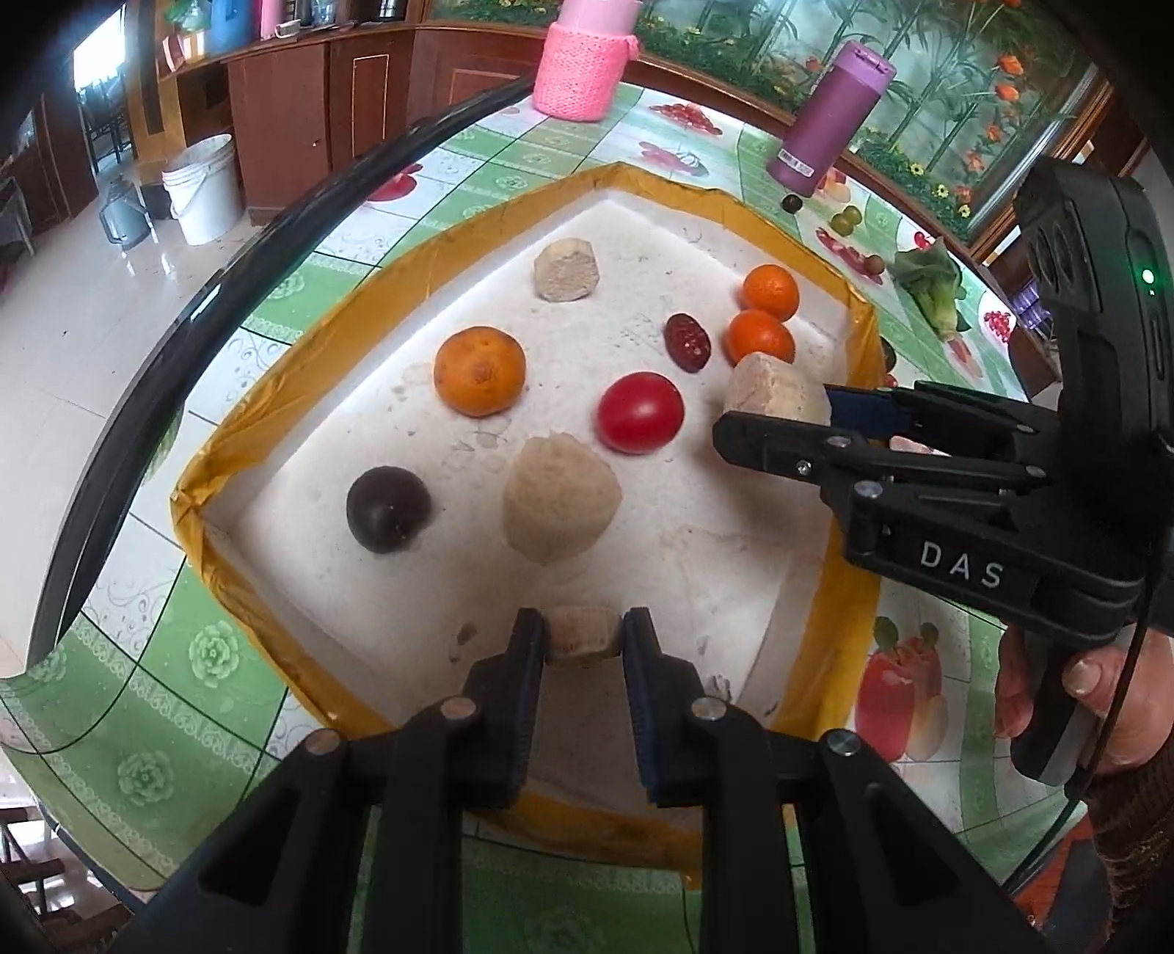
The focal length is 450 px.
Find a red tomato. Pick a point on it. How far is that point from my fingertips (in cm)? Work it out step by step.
Where the fingertips would meet: pixel (579, 622), depth ≈ 13.1 cm
Red tomato: pixel (642, 409), depth ≈ 15.3 cm
Ahead = object depth − fingertip depth = 15.3 − 13.1 = 2.2 cm
Right of the fingertips ≈ 2.2 cm
Down from the fingertips ≈ -6.8 cm
Distance = √(ahead² + right² + down²) = √(2.2² + 2.2² + (-6.8)²) = 7.5 cm
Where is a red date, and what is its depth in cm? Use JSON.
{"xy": [687, 343], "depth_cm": 18.9}
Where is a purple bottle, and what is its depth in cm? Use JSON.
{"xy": [800, 147], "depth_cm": 32.8}
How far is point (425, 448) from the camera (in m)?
0.150
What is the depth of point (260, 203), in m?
1.003
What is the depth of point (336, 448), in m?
0.140
